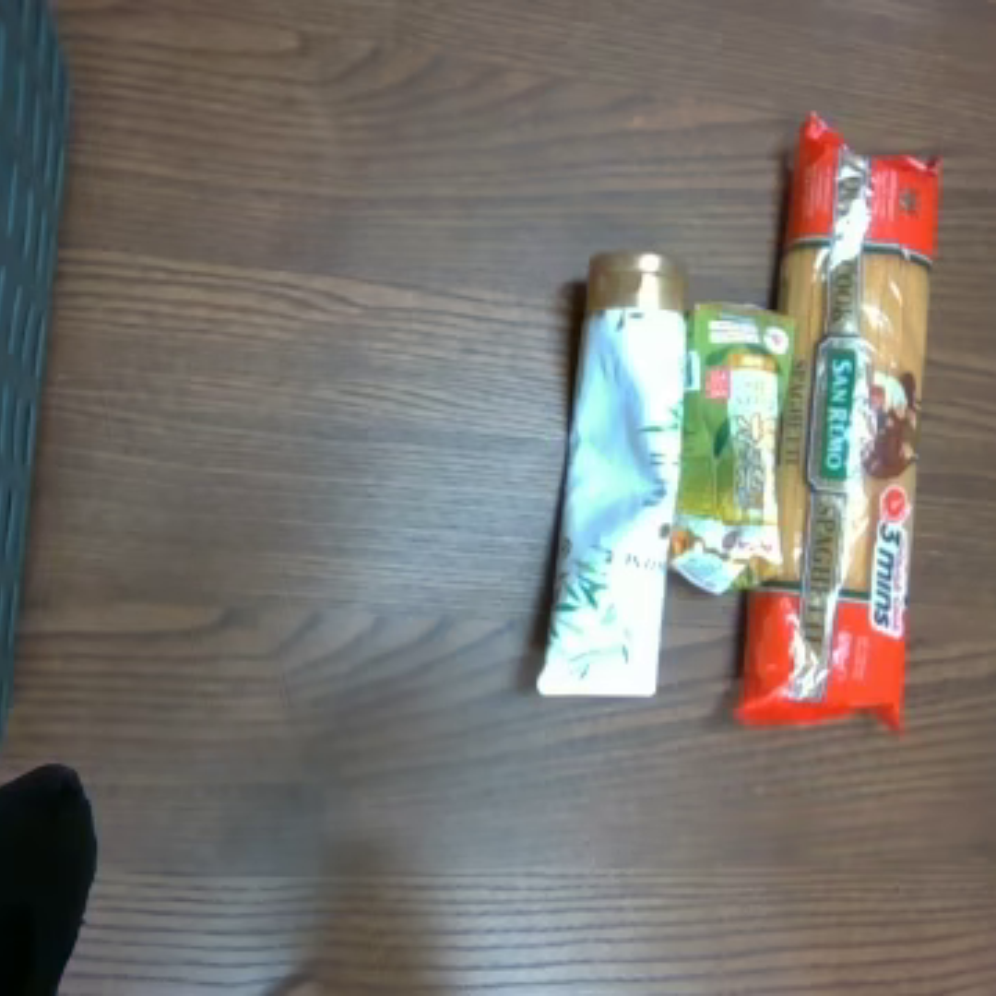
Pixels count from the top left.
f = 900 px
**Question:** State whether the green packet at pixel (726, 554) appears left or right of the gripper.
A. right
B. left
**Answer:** A

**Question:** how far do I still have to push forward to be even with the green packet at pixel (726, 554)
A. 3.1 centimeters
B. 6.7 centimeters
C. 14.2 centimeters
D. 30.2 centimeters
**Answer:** D

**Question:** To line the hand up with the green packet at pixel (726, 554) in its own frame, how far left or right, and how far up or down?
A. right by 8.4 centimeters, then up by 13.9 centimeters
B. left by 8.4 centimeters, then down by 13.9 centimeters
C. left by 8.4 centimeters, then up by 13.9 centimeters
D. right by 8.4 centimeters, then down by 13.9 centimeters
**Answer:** D

